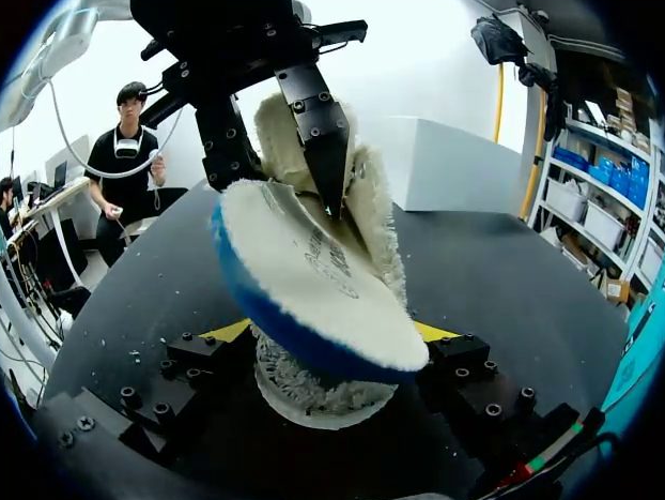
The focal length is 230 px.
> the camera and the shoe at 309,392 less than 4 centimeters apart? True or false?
false
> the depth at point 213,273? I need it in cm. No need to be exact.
about 18 centimeters
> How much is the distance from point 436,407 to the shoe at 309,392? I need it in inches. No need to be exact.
about 2 inches
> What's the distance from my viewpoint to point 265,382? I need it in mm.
about 78 millimeters
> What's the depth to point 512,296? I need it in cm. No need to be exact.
about 17 centimeters
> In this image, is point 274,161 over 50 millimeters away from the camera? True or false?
true
